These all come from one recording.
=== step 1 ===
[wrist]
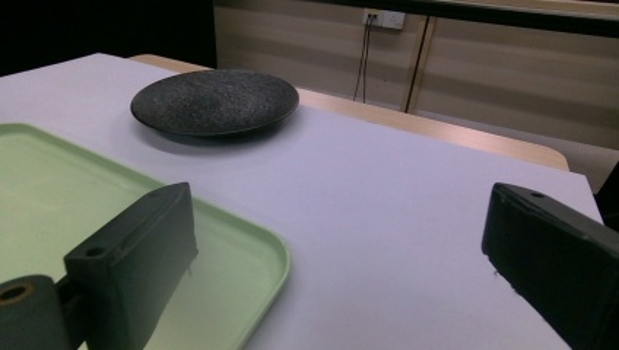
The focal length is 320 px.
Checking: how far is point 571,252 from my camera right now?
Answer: 6.6 centimetres.
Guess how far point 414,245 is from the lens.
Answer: 24.8 centimetres.
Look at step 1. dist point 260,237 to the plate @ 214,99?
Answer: 26.8 centimetres.
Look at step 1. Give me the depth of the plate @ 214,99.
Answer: 43.6 centimetres.
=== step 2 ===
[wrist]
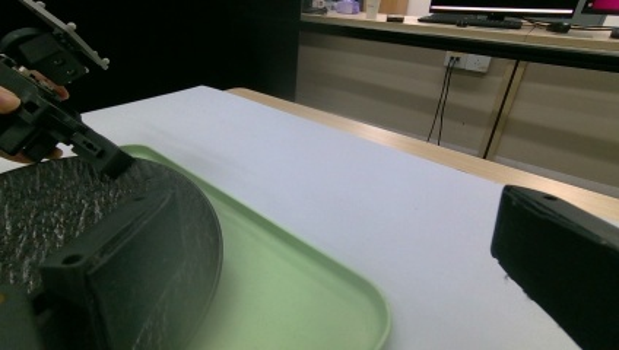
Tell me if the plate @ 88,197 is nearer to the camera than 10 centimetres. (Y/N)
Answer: N.
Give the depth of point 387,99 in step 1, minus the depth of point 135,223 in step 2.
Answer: 134.5 centimetres.
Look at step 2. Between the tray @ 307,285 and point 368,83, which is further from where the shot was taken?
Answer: Point 368,83.
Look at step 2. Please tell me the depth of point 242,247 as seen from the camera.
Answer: 26.3 centimetres.
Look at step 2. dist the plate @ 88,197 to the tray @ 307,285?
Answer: 19.7 centimetres.
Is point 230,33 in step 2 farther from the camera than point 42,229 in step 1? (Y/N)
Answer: Y.
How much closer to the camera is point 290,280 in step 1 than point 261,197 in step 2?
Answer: 11.4 centimetres.
